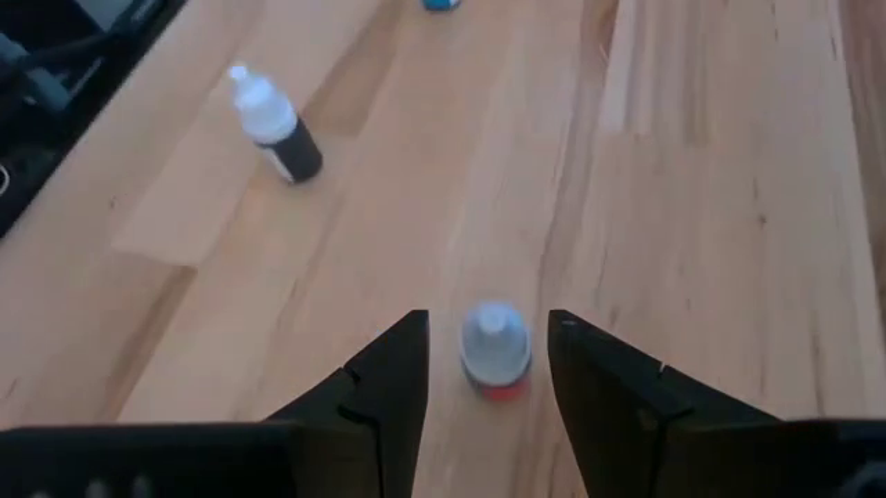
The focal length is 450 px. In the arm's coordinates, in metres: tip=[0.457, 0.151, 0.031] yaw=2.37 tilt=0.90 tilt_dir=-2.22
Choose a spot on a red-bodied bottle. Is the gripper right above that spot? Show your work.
Red-bodied bottle: at (494, 345)
Spot straight below the gripper: (494, 327)
Error right in the picture ≈ 0.000 m
Error up in the picture ≈ -0.004 m
Picture right, in the arm's axes = (cos(yaw), sin(yaw)) = (cos(2.37), sin(2.37)) = (-0.717, 0.697)
Picture up, in the arm's axes = (-sin(yaw), cos(yaw)) = (-0.697, -0.717)
Move = error right × picture right + error up × picture up = 0.000 × (-0.717, 0.697) + (-0.004) × (-0.697, -0.717) = (0.003, 0.003) m
New position = tip + move = (0.457, 0.151) + (0.003, 0.003) = (0.460, 0.154) m
Length of the move = √(0.003² + 0.003²) = 0.004 m
Lined up (within 0.02 m)? 0.004 < 0.02, so yes
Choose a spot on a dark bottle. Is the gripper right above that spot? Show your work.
Dark bottle: at (277, 127)
Spot straight below the gripper: (494, 327)
Error right in the picture ≈ -0.070 m
Error up in the picture ≈ 0.075 m
Picture right, in the arm's axes = (cos(yaw), sin(yaw)) = (cos(2.37), sin(2.37)) = (-0.717, 0.697)
Picture up, in the arm's axes = (-sin(yaw), cos(yaw)) = (-0.697, -0.717)
Move = error right × picture right + error up × picture up = -0.070 × (-0.717, 0.697) + 0.075 × (-0.697, -0.717) = (-0.002, -0.103) m
New position = tip + move = (0.457, 0.151) + (-0.002, -0.103) = (0.455, 0.048) m
Length of the move = √((-0.002)² + (-0.103)²) = 0.103 m
Lined up (within 0.02 m)? 0.103 ≥ 0.02, so no
